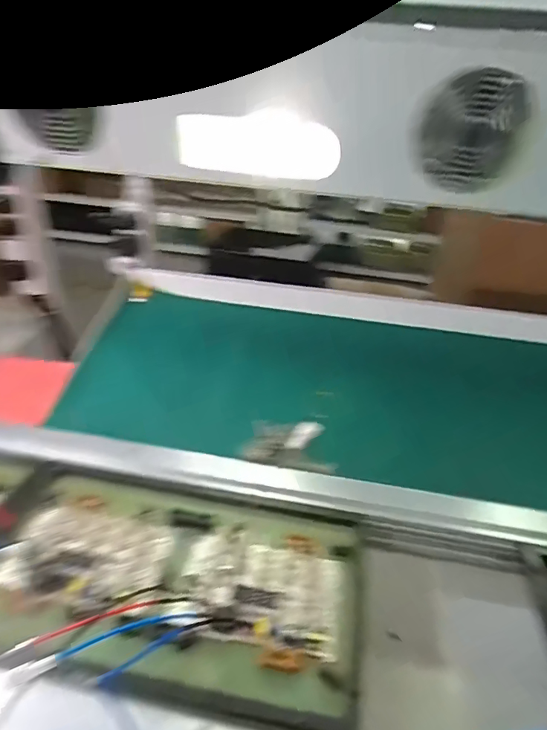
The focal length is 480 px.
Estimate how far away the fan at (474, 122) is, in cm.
49.0
